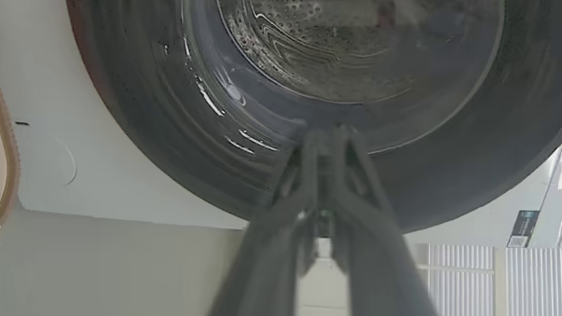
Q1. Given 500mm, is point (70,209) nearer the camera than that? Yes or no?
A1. no

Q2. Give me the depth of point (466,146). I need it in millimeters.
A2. around 458mm

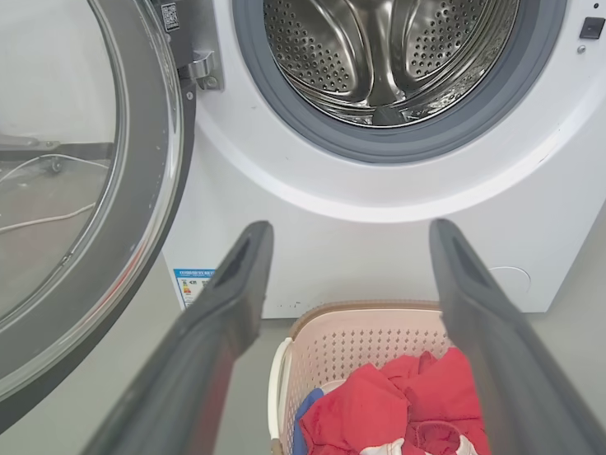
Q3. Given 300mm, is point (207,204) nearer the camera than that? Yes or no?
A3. no

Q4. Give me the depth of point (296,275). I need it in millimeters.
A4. around 606mm

